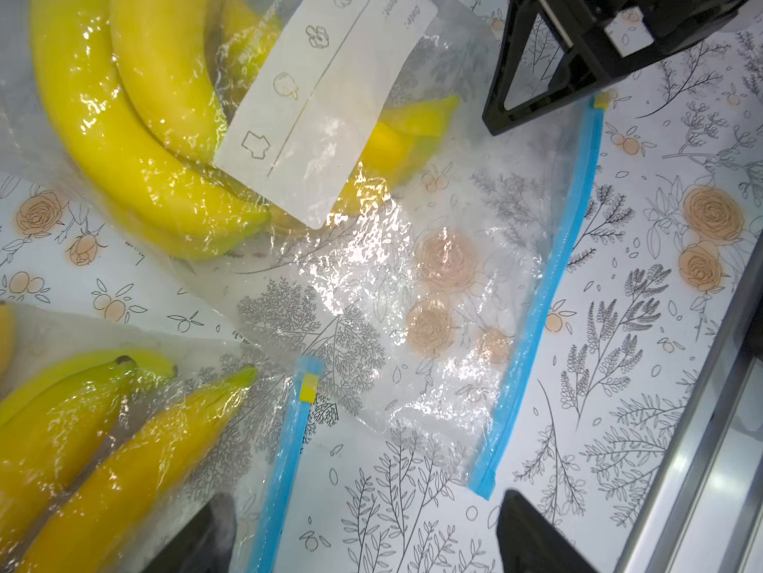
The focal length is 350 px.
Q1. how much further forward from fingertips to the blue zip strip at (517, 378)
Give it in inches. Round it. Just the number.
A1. 4

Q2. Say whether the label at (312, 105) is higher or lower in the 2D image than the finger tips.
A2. Higher

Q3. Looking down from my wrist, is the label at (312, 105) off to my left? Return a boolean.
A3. True

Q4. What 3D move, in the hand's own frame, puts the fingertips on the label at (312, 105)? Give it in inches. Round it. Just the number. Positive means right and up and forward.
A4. -1, 4, 5

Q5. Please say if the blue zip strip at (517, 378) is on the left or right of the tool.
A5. right

